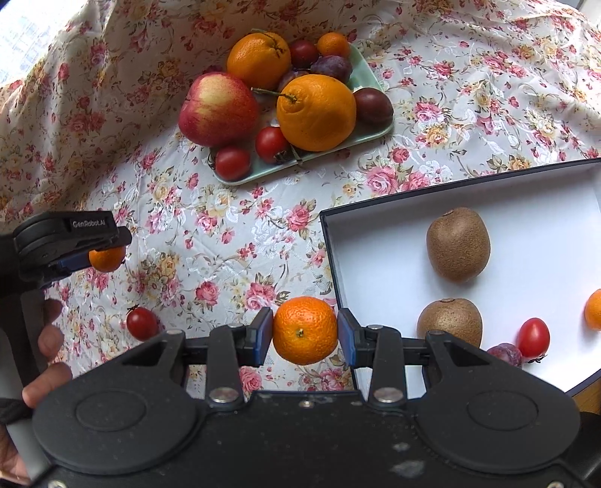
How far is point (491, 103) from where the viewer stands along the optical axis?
0.226m

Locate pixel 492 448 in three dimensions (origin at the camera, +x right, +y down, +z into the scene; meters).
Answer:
(0.034, 0.038, 0.033)

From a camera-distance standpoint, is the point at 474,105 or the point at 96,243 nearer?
the point at 96,243

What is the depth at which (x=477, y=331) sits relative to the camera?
0.168m

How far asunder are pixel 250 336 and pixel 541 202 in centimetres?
28.0

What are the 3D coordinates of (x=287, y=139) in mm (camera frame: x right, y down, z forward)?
(-18, -91, 228)

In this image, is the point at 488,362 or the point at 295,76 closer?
the point at 488,362

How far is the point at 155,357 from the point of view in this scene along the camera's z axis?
0.074 metres

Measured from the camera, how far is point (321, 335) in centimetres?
12.4

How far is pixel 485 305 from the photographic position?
7.99 inches

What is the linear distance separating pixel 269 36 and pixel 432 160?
19.1 centimetres

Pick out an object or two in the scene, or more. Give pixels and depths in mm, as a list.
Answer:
- cherry tomato (533,337): 169 mm
- box (328,240): 201 mm
- red apple (218,109): 205 mm

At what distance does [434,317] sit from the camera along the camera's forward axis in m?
0.179

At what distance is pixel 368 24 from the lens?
0.795 feet

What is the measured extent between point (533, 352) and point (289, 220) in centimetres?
25.0

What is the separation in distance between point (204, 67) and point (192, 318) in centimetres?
27.7

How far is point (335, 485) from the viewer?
3.3 cm

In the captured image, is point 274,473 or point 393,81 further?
point 393,81
